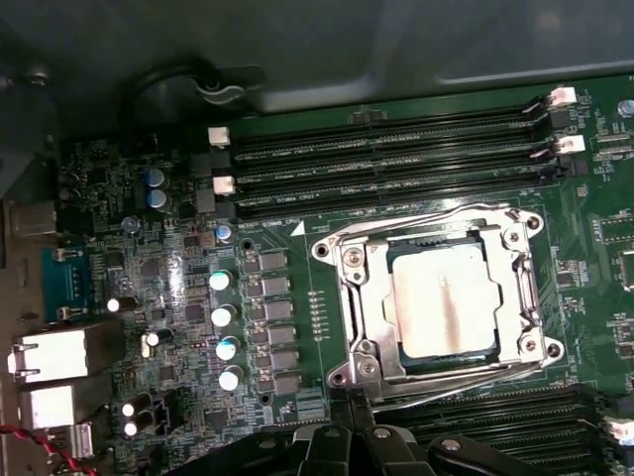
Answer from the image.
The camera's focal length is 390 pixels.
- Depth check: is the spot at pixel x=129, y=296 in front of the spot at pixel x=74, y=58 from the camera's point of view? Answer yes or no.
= no
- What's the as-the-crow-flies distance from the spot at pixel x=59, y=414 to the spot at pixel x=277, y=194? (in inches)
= 4.6
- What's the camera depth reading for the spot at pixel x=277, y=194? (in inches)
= 6.7
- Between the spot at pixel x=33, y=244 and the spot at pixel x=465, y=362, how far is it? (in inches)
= 7.2
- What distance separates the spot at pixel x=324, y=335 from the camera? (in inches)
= 6.6
